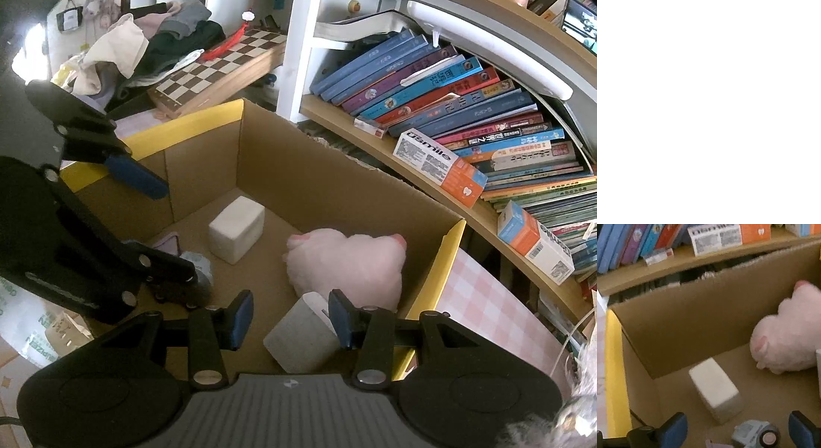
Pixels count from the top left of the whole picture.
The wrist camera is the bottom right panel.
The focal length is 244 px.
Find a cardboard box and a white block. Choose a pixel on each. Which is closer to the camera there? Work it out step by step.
Cardboard box: at (686, 325), depth ≈ 24.8 cm
White block: at (715, 390), depth ≈ 22.4 cm
Compare the depths: 22.4 < 24.8
Answer: white block
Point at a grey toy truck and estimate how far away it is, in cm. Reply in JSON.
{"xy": [750, 447], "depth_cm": 18.1}
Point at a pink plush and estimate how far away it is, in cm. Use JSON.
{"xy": [797, 338], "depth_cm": 23.3}
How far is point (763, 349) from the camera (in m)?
0.24
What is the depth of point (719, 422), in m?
0.24
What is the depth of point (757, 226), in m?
0.39
